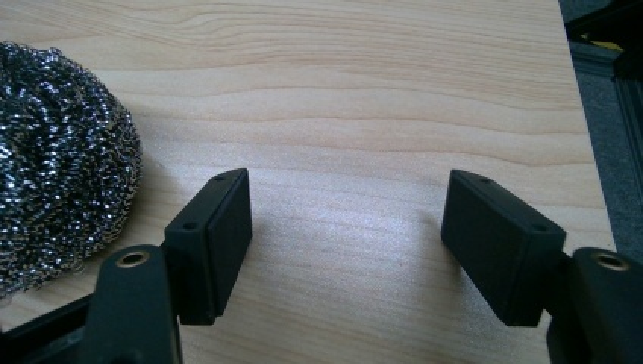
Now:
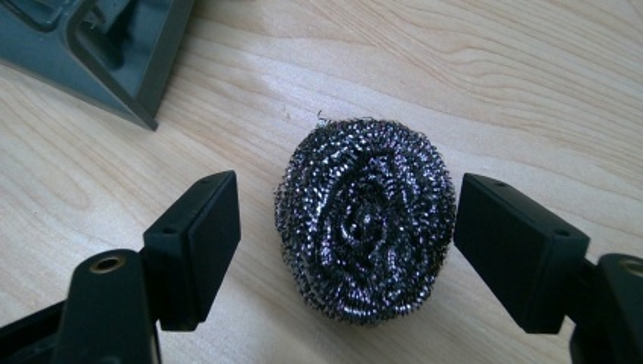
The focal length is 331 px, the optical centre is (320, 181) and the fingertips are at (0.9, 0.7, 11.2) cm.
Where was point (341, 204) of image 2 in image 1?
out of view
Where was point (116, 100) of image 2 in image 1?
out of view
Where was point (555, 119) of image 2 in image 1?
[293, 45]
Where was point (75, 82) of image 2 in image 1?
out of view
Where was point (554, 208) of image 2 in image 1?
[304, 119]
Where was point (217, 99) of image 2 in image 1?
out of view
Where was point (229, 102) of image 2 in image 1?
out of view
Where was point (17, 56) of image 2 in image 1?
out of view
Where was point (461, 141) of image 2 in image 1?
[197, 88]
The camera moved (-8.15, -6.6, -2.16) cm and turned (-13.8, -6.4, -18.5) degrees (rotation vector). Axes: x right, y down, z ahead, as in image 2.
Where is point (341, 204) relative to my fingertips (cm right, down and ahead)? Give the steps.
Match in image 1: out of view, so can't triangulate
Estimated depth ≈ 10.1 cm
Right of the camera = (x - centre x) × depth / focal length = (341 - 320) × 10.1 / 331 = 0.6 cm
Down from the camera = (y - centre y) × depth / focal length = (204 - 181) × 10.1 / 331 = 0.7 cm
From the fingertips = (right, down, depth) - fingertips = (0.6, 0.7, 10.1) - (0.9, 0.7, 11.2) = (-0.3, 0.0, -1.1) cm
Between the fingers? yes
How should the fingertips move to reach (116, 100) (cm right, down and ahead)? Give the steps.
Match in image 1: out of view, so can't triangulate
Estimated depth ≈ 13.1 cm
Right of the camera = (x - centre x) × depth / focal length = (116 - 320) × 13.1 / 331 = -8.1 cm
Down from the camera = (y - centre y) × depth / focal length = (100 - 181) × 13.1 / 331 = -3.2 cm
From the fingertips = (right, down, depth) - fingertips = (-8.1, -3.2, 13.1) - (0.9, 0.7, 11.2) = (-9.0, -3.9, 1.9) cm
Between the fingers? no
